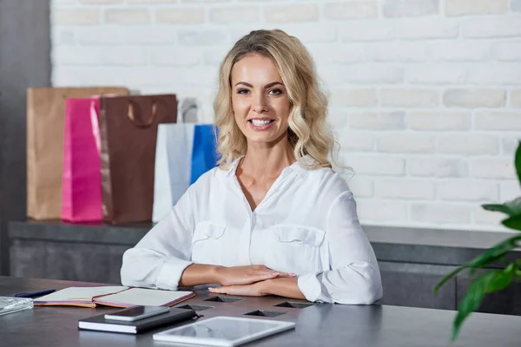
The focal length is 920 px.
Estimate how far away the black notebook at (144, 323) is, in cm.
191.6
